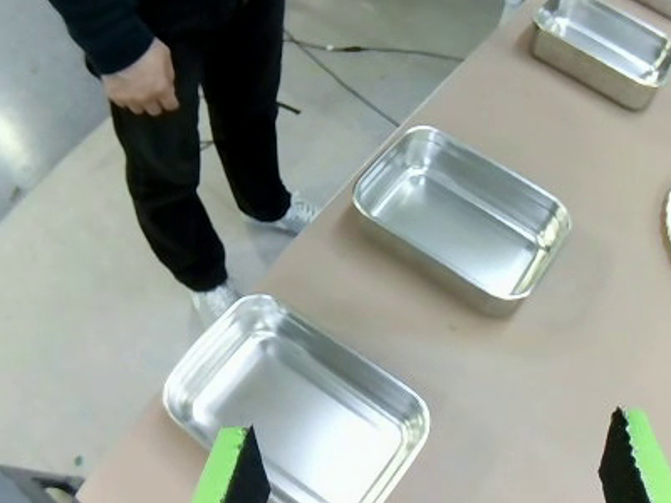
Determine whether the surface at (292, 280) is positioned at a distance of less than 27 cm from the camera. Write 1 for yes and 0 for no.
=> 0
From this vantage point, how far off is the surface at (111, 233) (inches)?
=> Approx. 64.8 in
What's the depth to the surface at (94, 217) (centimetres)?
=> Approx. 167.2 cm
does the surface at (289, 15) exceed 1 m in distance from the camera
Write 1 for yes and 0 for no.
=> 1
